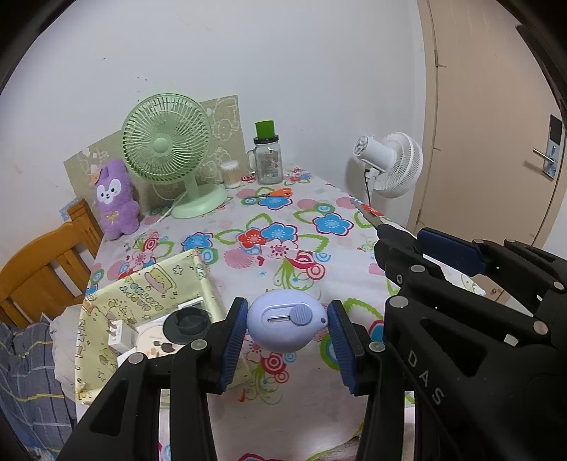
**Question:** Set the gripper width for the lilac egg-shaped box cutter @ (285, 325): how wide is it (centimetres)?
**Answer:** ~3.9 cm.

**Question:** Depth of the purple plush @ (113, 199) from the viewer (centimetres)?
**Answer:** ~44.4 cm.

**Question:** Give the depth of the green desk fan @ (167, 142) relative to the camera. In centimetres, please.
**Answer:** ~35.8 cm.

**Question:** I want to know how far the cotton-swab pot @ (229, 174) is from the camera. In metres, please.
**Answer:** ~0.609 m.

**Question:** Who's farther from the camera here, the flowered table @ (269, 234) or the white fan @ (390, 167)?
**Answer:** The white fan.

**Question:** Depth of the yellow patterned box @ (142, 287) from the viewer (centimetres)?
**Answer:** ~24.4 cm.

